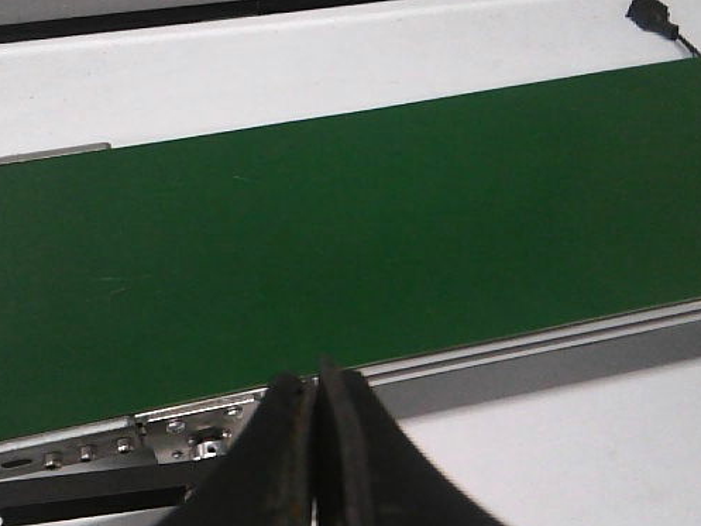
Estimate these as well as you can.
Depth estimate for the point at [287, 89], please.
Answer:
49.0 cm from the camera.
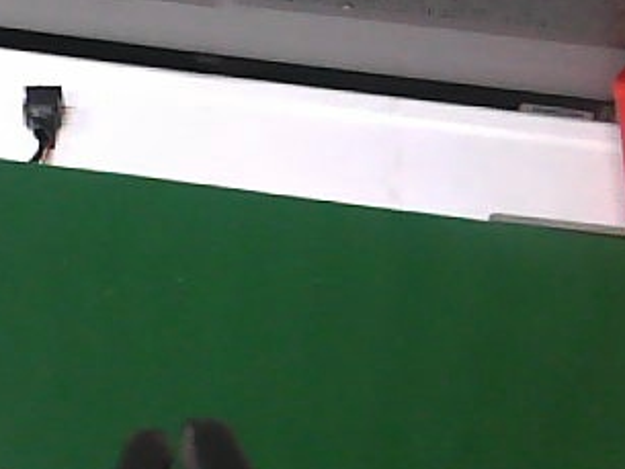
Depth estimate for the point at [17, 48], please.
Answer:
59.5 cm from the camera.
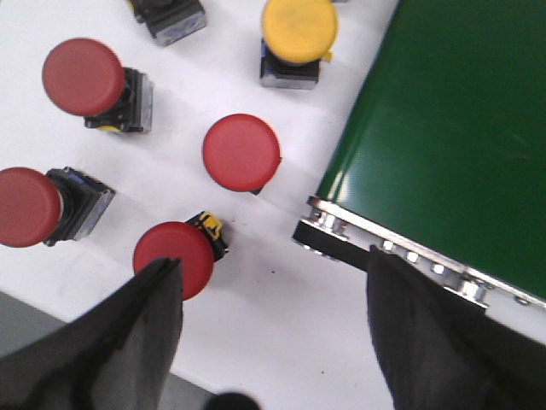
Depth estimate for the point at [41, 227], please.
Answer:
19.9 cm from the camera.
